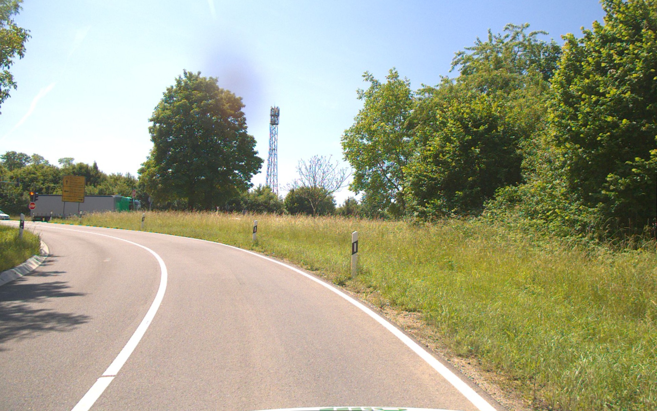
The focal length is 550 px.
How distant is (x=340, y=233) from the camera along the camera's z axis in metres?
21.4

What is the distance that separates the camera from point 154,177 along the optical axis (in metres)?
53.2

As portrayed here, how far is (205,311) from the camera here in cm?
795

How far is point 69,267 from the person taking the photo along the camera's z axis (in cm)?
1352

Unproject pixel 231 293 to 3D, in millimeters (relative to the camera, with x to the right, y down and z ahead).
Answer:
(-1761, 1502, 9521)

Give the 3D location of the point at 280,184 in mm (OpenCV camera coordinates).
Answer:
(-3576, -1118, 37261)

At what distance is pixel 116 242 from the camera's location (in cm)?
2267

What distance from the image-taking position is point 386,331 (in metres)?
6.69

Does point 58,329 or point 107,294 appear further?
point 107,294

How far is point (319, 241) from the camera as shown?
2270 cm

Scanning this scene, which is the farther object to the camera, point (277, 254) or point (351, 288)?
point (277, 254)

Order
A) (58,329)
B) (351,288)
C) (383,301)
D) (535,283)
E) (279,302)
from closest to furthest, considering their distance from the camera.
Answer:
(58,329), (279,302), (383,301), (535,283), (351,288)

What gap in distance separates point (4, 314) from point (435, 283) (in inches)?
291

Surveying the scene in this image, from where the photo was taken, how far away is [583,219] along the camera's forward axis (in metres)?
12.0

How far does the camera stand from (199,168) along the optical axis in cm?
5239

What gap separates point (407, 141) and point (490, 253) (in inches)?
619

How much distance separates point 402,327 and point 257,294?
3327 mm

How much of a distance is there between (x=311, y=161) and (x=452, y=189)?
15.0m

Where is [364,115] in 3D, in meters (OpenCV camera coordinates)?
(1.76, -4.71, 31.62)

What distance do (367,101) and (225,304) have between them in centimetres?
2477

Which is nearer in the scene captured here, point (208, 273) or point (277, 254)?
point (208, 273)

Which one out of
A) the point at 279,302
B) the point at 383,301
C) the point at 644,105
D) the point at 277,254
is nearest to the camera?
the point at 279,302

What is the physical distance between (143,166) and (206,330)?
52821 millimetres
